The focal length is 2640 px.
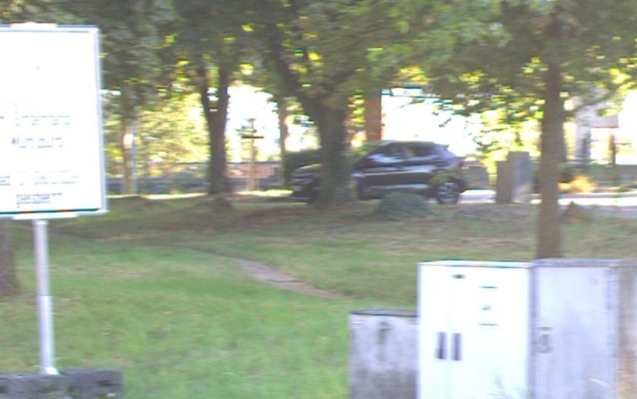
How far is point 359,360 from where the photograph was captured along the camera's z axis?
23564 millimetres

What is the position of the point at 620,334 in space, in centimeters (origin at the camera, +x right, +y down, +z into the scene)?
(207, 92, 1803)

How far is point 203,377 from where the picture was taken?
23476mm

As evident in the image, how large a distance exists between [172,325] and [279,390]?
18.1ft

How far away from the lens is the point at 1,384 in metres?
24.8

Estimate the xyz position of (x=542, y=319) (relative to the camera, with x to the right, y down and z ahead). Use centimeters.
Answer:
(158, 84, 1859)

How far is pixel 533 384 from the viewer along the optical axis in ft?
61.2

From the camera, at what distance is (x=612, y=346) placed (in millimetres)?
18130

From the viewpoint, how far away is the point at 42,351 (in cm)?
2676

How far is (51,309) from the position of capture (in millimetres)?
29057

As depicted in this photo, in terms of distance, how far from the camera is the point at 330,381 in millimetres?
21325

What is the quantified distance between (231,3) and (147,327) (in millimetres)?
25765

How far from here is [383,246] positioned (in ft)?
153

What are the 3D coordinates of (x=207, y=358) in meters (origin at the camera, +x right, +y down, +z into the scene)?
(-1.03, 1.48, 24.75)
